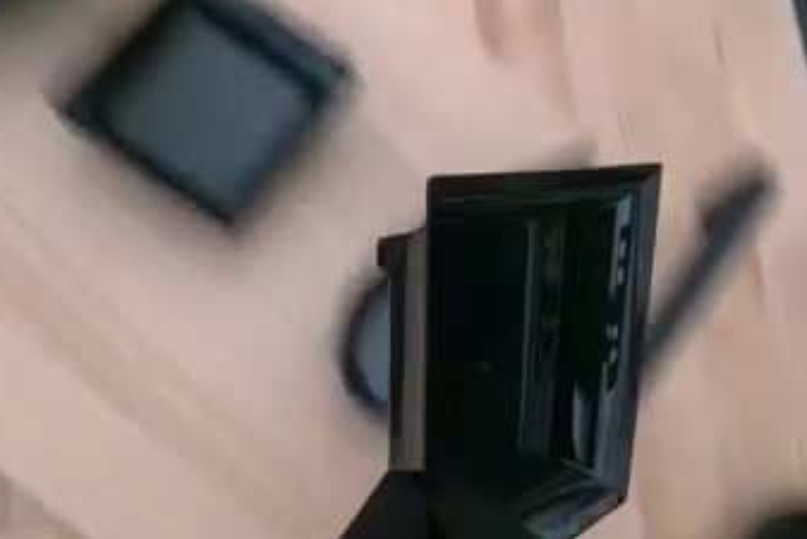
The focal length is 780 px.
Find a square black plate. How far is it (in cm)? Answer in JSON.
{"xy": [209, 94], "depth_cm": 22.2}
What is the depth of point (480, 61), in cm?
25.6
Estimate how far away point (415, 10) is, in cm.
25.7
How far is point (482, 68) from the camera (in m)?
0.255
